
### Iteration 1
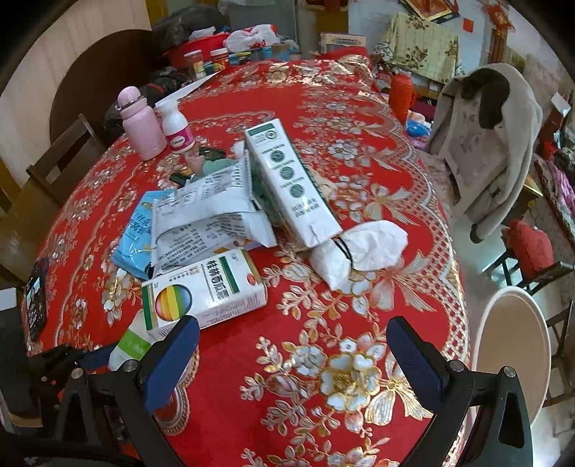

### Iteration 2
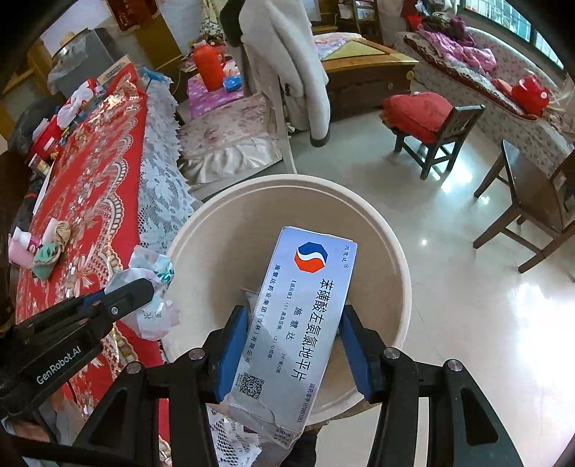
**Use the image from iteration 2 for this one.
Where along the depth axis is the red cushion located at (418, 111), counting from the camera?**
Roughly 0.729 m.

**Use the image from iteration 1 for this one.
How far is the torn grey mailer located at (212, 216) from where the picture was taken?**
Roughly 0.167 m.

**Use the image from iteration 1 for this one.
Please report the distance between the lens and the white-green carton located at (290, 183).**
Roughly 0.171 m.

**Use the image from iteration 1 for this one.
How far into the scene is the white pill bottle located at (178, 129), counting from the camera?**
Roughly 0.312 m.

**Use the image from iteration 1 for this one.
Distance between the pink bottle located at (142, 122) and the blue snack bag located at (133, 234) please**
Roughly 0.251 m.

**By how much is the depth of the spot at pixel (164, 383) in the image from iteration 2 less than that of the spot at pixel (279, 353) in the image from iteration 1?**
0.108 m.

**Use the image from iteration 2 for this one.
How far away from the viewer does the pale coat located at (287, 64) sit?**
Roughly 0.371 m.

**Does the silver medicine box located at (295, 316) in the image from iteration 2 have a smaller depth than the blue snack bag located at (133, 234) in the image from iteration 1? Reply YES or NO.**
YES.

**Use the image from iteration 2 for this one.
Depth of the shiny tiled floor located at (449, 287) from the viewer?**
Roughly 0.794 m.

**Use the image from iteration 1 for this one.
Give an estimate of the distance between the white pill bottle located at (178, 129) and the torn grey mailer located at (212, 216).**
Roughly 0.276 m.

